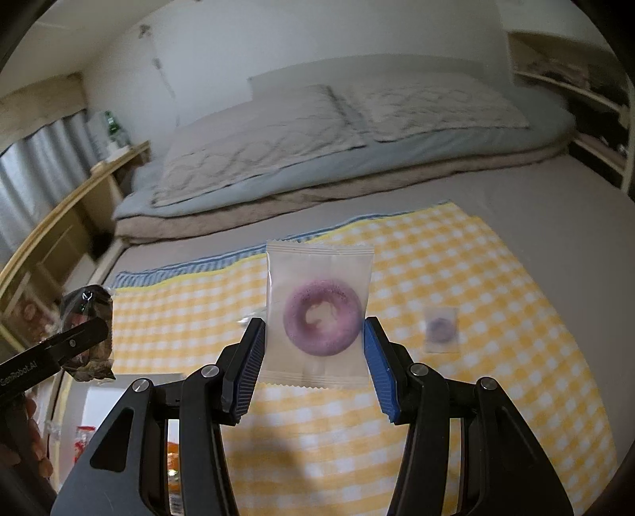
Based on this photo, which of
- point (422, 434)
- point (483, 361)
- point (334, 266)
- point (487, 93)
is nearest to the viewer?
point (422, 434)

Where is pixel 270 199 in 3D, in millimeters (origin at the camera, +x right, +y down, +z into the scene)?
(-116, -168, 662)

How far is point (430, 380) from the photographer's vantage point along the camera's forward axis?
6.8cm

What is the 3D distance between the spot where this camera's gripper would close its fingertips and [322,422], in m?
0.206

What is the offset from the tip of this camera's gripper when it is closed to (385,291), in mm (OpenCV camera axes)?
(117, 13, 250)

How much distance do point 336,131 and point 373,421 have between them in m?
0.710

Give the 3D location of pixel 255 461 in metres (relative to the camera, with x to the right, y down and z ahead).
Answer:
(-0.070, 0.250, 0.224)

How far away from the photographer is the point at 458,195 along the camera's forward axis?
54.0 cm

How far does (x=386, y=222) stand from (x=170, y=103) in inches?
40.95

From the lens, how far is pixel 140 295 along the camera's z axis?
498 millimetres

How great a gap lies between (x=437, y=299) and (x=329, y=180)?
43.0 centimetres

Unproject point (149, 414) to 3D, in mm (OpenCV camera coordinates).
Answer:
(-50, 47, 51)

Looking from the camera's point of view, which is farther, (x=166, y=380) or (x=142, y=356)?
(x=142, y=356)

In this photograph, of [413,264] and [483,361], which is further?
[413,264]

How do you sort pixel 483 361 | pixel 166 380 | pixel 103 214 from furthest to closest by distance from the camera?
1. pixel 103 214
2. pixel 166 380
3. pixel 483 361

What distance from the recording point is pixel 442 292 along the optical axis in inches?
13.65

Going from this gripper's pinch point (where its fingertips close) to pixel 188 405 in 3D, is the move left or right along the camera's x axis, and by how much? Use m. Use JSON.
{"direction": "left", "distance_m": 0.038}

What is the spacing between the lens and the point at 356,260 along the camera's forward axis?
0.125 meters

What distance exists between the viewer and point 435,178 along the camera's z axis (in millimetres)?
624

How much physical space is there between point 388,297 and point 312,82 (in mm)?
917

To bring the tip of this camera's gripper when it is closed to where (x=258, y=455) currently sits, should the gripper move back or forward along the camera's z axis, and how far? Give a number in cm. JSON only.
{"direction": "forward", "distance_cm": 10.1}

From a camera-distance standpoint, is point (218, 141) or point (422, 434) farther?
point (218, 141)

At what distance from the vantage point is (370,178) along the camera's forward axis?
63.4 centimetres

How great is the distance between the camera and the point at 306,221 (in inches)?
24.25

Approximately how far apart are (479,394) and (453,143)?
29.50 inches

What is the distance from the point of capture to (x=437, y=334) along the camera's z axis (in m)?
0.300

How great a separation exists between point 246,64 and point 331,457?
1190 mm
